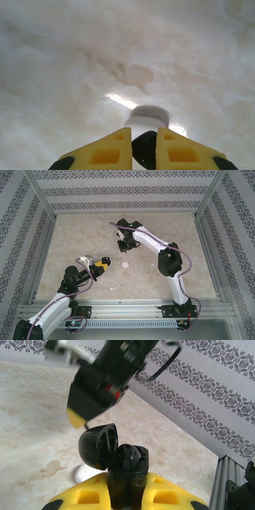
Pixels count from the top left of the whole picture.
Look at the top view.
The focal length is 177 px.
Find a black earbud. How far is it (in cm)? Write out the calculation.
Location: (144, 152)
Edge pixels: (143, 166), (144, 132)
Apparent size = sqrt((144 - 143)^2 + (166 - 132)^2) = 34 px
Real size: about 1.7 cm
Depth = focal length * real size / apparent size = 177 * 1.7 / 34 = 8.8 cm
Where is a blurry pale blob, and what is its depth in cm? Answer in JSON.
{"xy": [147, 117], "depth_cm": 18.8}
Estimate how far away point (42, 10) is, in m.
0.180
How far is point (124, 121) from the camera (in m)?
0.197
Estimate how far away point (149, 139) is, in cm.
9.1
